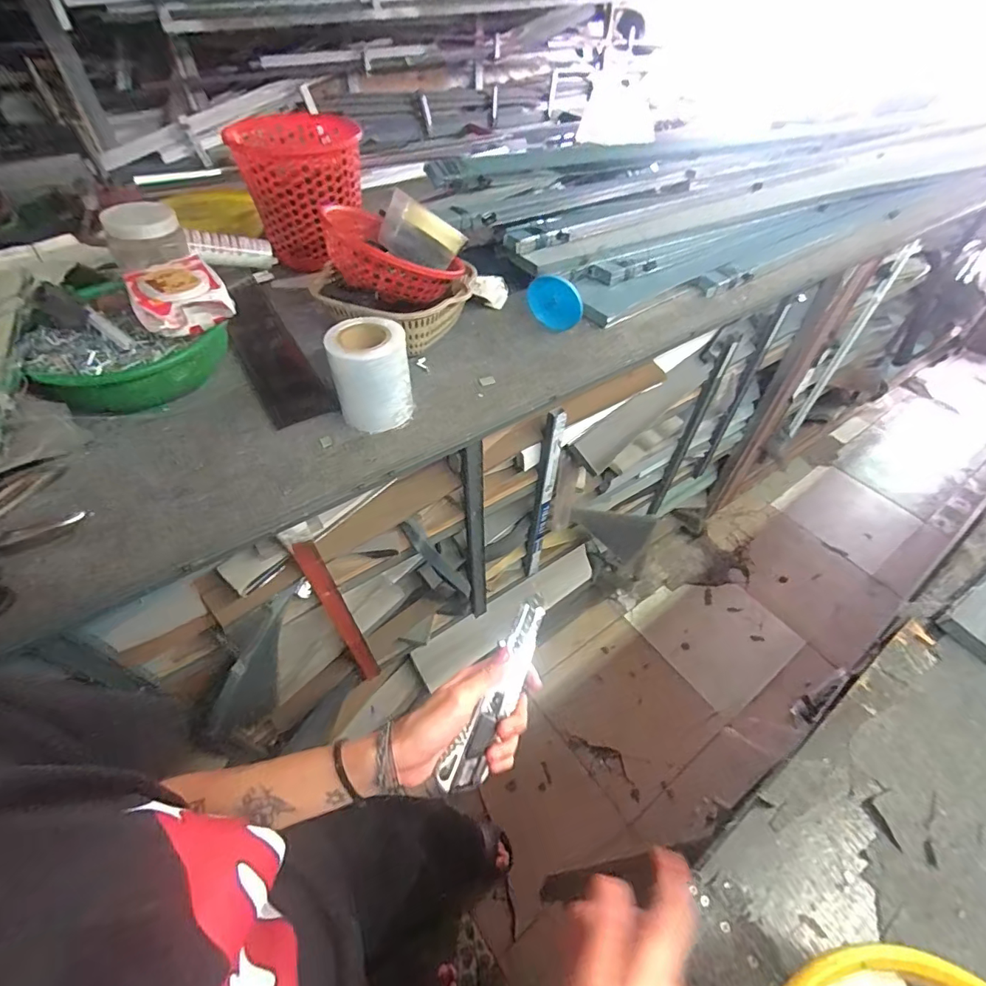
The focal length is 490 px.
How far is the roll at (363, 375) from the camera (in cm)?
56.8
